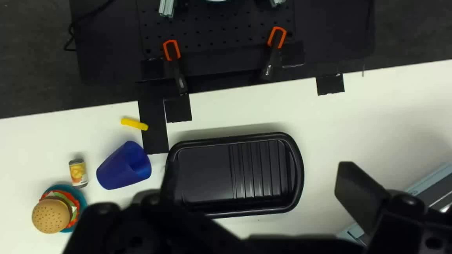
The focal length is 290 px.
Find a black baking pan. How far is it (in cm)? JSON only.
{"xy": [234, 177], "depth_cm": 55.8}
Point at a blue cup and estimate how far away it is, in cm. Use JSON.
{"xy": [124, 169], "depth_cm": 51.4}
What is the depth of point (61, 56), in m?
1.402
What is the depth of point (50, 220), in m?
0.537
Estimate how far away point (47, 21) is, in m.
1.384
